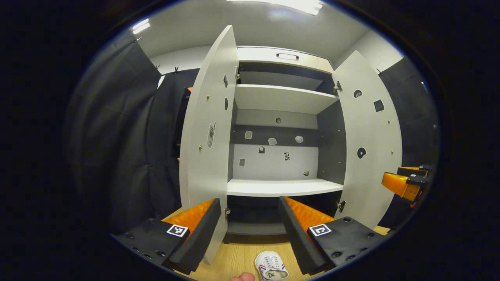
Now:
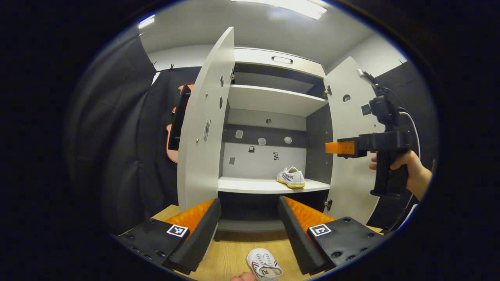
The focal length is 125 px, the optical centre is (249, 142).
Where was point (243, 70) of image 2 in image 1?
[248, 68]
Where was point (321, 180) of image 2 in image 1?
[334, 181]
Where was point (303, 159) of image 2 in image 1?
[315, 159]
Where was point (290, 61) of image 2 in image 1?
[296, 57]
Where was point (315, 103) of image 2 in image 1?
[325, 100]
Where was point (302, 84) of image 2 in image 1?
[311, 81]
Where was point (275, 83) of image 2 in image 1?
[283, 80]
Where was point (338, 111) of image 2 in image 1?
[350, 107]
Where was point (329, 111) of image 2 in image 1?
[341, 107]
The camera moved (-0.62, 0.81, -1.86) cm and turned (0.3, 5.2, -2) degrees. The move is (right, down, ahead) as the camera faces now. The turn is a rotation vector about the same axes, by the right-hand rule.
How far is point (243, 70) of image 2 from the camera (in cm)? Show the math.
Match in image 1: (248, 68)
Lens distortion: too large to triangulate
Estimated depth ≈ 53.3 cm
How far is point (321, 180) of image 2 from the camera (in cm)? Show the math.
Match in image 1: (334, 181)
Lens distortion: too large to triangulate
Estimated depth ≈ 48.0 cm
